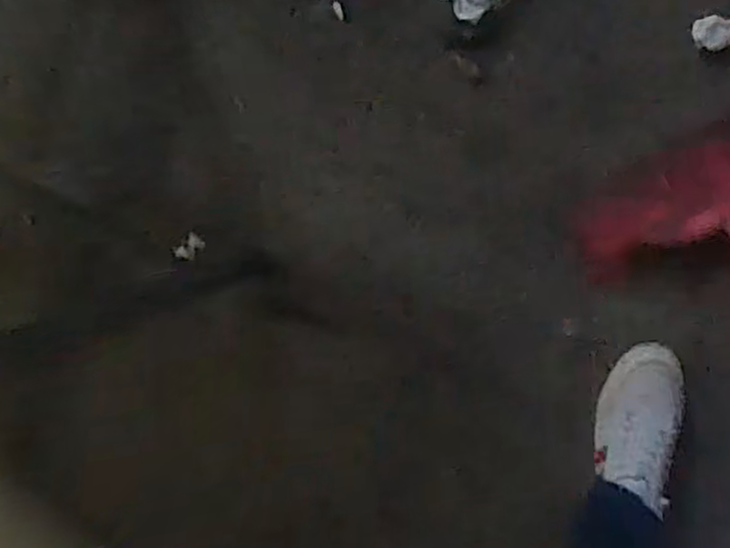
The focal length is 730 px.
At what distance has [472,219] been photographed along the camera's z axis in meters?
1.00

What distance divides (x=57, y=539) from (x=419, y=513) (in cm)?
63.3

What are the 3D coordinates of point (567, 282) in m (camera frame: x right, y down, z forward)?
(0.277, 0.011, 0.974)

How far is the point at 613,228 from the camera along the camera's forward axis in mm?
945

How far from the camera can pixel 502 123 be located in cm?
95.3

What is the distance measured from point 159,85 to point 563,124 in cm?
60.5

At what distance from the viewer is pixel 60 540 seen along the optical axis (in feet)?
4.57

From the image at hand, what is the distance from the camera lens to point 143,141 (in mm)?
1184

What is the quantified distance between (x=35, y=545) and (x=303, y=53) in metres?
0.90

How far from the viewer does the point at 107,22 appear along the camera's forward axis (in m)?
1.10

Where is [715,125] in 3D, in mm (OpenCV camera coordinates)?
(461, -191, 874)

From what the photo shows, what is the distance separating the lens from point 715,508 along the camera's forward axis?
96.5 cm

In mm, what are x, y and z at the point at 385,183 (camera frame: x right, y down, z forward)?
(35, -128, 1017)

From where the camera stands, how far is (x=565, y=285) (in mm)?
975

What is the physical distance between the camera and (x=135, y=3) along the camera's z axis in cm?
109.4
